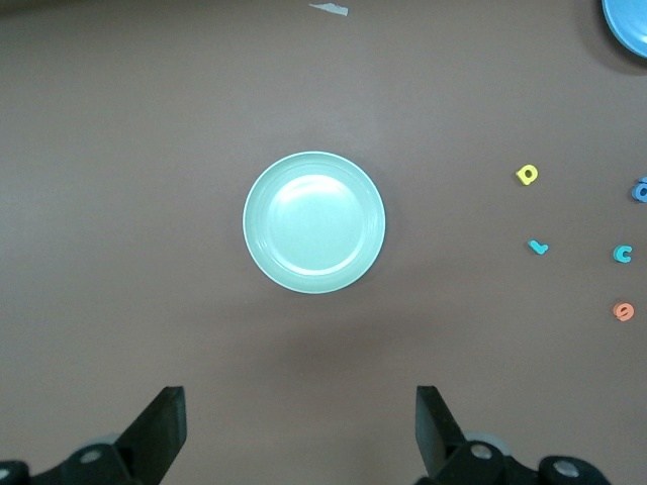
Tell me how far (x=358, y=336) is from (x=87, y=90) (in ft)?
1.73

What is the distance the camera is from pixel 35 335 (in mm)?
589

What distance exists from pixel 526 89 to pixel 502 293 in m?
0.29

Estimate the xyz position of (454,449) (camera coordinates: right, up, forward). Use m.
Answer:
(0.037, -0.059, 0.113)

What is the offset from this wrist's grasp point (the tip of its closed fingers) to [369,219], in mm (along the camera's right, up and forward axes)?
(71, 100, 388)

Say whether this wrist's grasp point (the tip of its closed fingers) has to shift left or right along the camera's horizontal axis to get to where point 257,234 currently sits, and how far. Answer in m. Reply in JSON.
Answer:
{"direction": "left", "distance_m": 0.087}

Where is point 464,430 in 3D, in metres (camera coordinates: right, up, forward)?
(0.212, -0.284, 0.600)

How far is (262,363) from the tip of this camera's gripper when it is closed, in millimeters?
450

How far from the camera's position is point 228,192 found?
565mm

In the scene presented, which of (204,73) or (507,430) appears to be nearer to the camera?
(204,73)

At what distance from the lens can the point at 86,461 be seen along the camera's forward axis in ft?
0.33

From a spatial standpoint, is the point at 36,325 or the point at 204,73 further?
the point at 36,325

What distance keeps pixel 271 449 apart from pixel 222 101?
0.53 metres

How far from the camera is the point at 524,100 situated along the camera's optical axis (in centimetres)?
54.9

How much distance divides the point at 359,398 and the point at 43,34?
2.268ft

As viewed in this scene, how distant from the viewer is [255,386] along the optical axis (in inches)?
23.43

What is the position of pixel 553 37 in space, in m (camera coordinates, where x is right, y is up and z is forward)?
(0.315, 0.291, 0.539)

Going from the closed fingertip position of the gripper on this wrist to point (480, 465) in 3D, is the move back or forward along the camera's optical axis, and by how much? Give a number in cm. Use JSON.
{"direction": "back", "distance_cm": 6.5}

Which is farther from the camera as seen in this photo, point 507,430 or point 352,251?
point 507,430

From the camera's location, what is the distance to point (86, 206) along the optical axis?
1.865ft

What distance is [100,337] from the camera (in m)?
0.59

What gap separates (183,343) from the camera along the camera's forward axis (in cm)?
58.9

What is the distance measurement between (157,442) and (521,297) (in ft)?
1.87

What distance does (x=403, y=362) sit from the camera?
58.9 cm

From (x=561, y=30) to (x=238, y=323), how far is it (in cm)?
62.0
